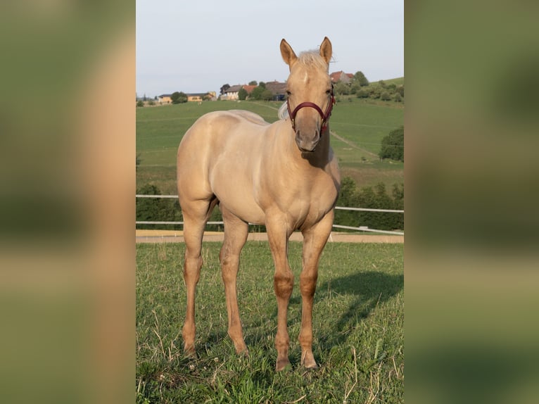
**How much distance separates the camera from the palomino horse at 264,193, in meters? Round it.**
4.52 m

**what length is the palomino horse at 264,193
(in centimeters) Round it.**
150 cm

